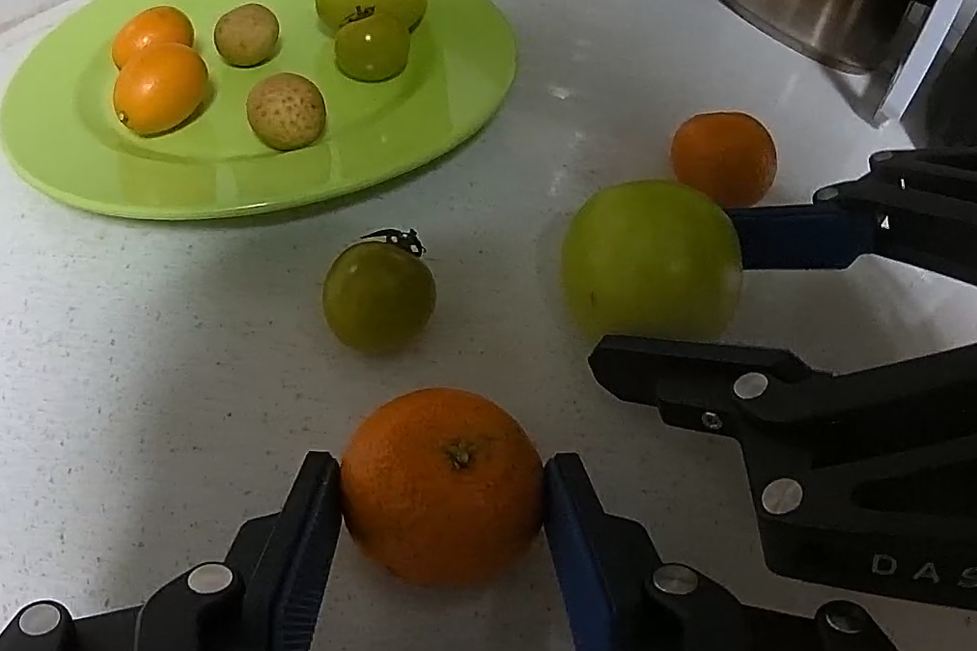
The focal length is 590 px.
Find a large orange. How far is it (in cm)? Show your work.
Position in the image: (439, 473)
Opposite edges: (342, 486), (542, 486)
Size in pixels = 542 - 342 = 200 px
Actual size ~ 3.8 cm
Distance = focal length * actual size / size in pixels = 590 * 3.8 / 200 = 11.2 cm
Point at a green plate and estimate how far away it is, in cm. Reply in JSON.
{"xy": [209, 168], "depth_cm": 17.8}
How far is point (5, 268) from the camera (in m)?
0.16
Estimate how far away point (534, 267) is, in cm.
18.2
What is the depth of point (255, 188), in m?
0.17
